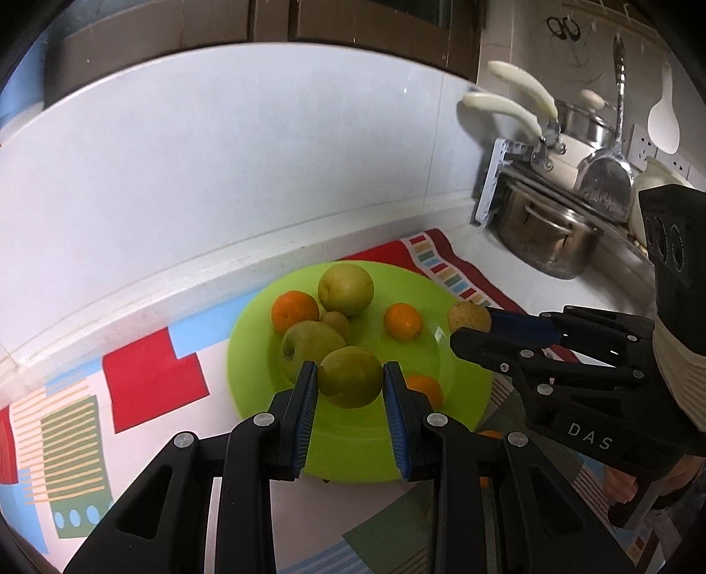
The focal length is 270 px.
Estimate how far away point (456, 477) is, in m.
0.053
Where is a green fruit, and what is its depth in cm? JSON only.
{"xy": [351, 375], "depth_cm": 10.9}
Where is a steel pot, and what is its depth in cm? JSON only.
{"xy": [546, 234], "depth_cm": 31.4}
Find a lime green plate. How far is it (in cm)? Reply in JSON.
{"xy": [366, 446], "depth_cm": 16.2}
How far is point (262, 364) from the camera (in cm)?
20.3
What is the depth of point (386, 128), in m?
0.256
